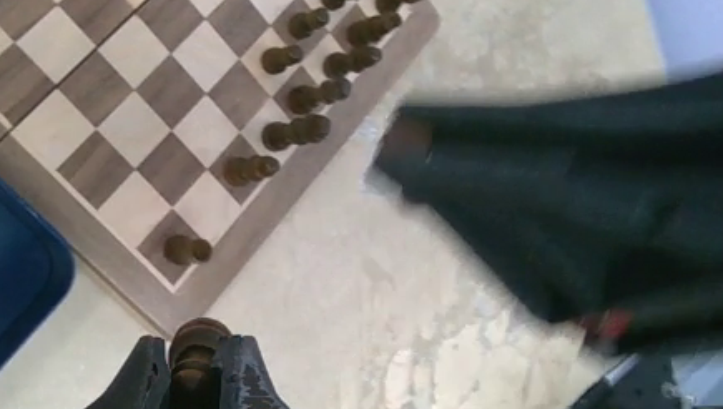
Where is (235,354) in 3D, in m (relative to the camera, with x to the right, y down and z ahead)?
(-0.023, 0.027, 0.125)

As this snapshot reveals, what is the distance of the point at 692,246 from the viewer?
195 mm

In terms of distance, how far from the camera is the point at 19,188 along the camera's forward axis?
33.2cm

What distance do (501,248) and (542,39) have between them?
16.36 inches

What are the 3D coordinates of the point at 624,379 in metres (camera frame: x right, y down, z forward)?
(0.220, 0.151, 0.650)

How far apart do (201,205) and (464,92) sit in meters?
0.246

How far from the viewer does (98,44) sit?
36.1 centimetres

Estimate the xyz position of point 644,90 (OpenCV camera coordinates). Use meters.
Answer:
(0.078, -0.032, 0.217)

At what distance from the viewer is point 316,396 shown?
466 millimetres

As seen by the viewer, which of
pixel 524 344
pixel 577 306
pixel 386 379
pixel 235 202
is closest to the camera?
pixel 577 306

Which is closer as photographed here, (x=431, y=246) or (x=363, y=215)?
(x=363, y=215)

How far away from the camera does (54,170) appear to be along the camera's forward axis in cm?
34.4

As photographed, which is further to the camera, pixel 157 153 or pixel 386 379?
pixel 386 379

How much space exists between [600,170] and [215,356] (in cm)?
12.6

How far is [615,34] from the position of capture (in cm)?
67.2

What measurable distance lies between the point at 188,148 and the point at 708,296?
0.881ft

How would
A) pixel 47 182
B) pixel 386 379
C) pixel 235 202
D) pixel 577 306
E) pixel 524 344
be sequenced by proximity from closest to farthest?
1. pixel 577 306
2. pixel 47 182
3. pixel 235 202
4. pixel 386 379
5. pixel 524 344

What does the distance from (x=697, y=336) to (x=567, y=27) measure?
0.461 meters

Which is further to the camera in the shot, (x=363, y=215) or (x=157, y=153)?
(x=363, y=215)

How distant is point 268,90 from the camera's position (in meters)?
0.424

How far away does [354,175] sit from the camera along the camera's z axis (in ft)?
1.614

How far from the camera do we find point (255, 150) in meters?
0.416

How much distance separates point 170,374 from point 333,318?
0.366 meters
